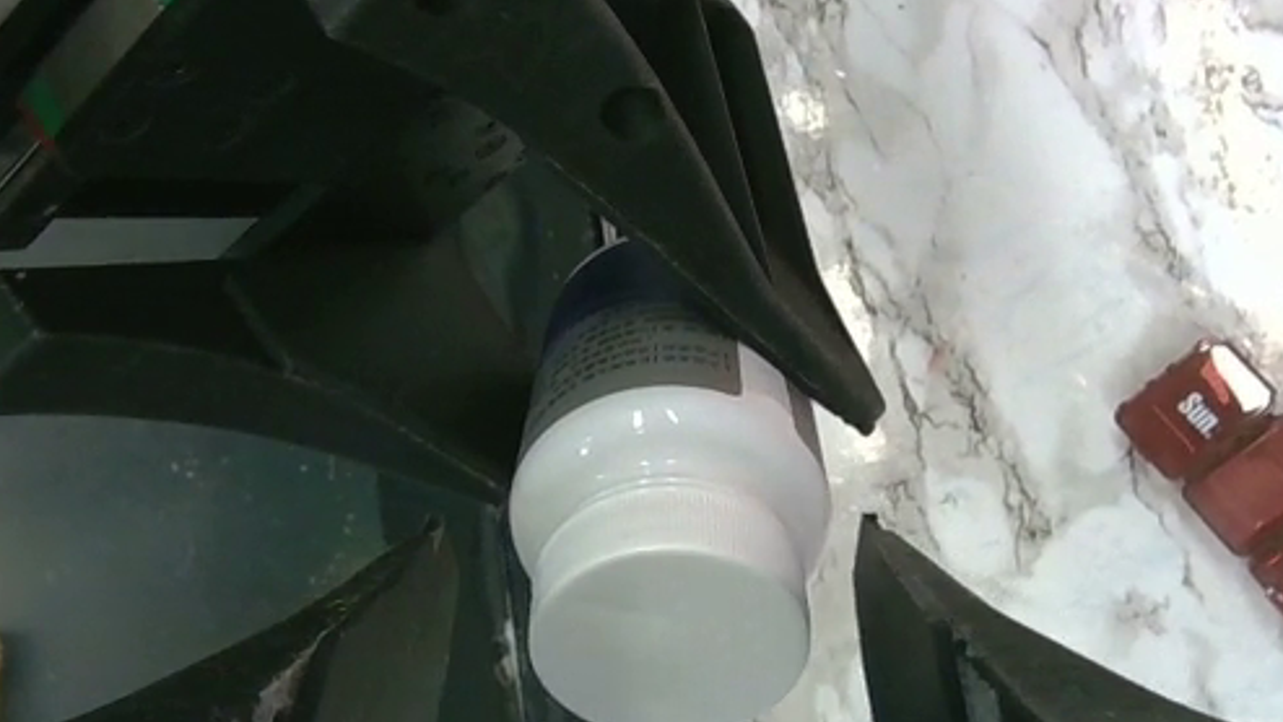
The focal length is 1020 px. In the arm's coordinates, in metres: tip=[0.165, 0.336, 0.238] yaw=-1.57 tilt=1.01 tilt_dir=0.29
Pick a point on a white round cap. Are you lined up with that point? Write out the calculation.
White round cap: pixel (668, 590)
Going straight down, the gripper lands at: (653, 550)
Error right in the image ≈ 0.010 m
Error up in the image ≈ -0.004 m
Image right, in the arm's axes = (cos(yaw), sin(yaw)) = (cos(-1.57), sin(-1.57)) = (0.001, -1.000)
Image up, in the arm's axes = (-sin(yaw), cos(yaw)) = (1.000, 0.001)
Move = error right × image right + error up × image up = 0.010 × (0.001, -1.000) + (-0.004) × (1.000, 0.001) = (-0.004, -0.010) m
Target = tip + move = (0.165, 0.336) + (-0.004, -0.010) = (0.161, 0.326) m
Length of the move = √((-0.004)² + (-0.010)²) = 0.011 m
Lined up (within 0.02 m)? 0.011 < 0.02, so yes
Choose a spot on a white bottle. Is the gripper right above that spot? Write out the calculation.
White bottle: pixel (668, 499)
Going straight down, the gripper lands at: (653, 550)
Error right in the image ≈ 0.008 m
Error up in the image ≈ 0.008 m
Image right, in the arm's axes = (cos(yaw), sin(yaw)) = (cos(-1.57), sin(-1.57)) = (0.001, -1.000)
Image up, in the arm's axes = (-sin(yaw), cos(yaw)) = (1.000, 0.001)
Move = error right × image right + error up × image up = 0.008 × (0.001, -1.000) + 0.008 × (1.000, 0.001) = (0.008, -0.008) m
Target = tip + move = (0.165, 0.336) + (0.008, -0.008) = (0.173, 0.328) m
Length of the move = √(0.008² + (-0.008)²) = 0.011 m
Lined up (within 0.02 m)? 0.011 < 0.02, so yes
